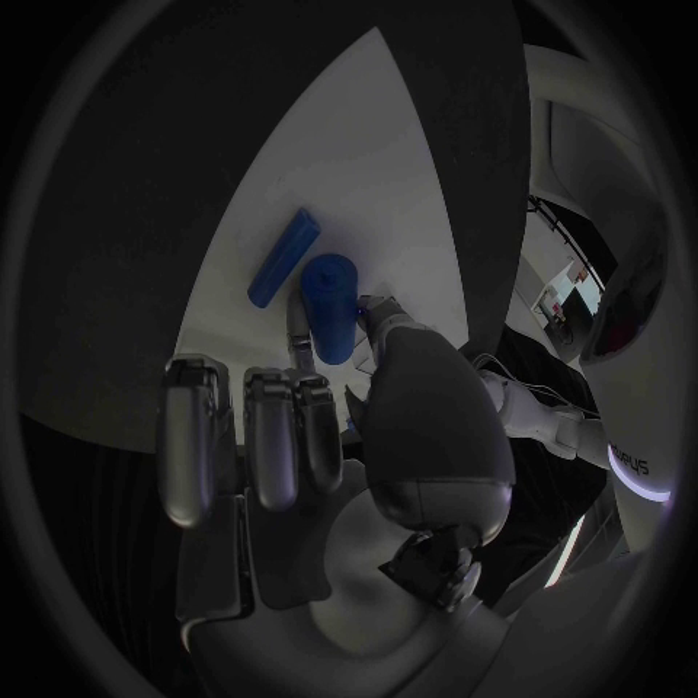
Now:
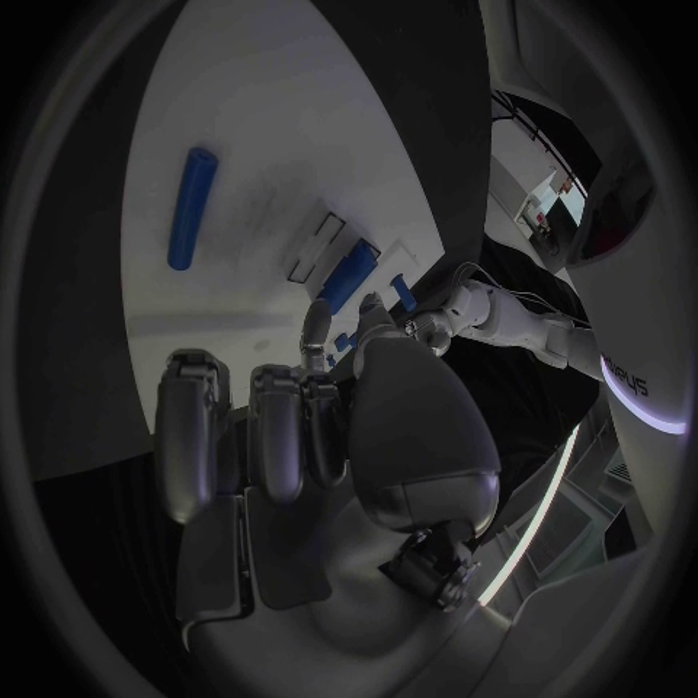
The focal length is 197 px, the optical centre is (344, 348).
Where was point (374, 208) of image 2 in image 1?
[421, 297]
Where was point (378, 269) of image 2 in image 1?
hidden
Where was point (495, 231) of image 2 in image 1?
[513, 321]
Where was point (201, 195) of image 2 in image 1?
[301, 252]
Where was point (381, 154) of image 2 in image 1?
[437, 254]
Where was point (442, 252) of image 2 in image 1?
[467, 339]
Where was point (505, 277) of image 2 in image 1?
[520, 366]
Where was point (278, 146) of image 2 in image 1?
[365, 230]
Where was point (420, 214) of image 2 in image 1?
[456, 306]
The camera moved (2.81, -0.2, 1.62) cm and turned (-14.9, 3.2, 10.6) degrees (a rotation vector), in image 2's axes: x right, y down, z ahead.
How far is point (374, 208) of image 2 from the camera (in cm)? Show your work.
Match in image 1: (421, 297)
Lens distortion: too large to triangulate
Depth ≈ 15.3 cm
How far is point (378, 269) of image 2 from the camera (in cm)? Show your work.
Match in image 1: hidden, so can't triangulate
Depth ≈ 22.7 cm
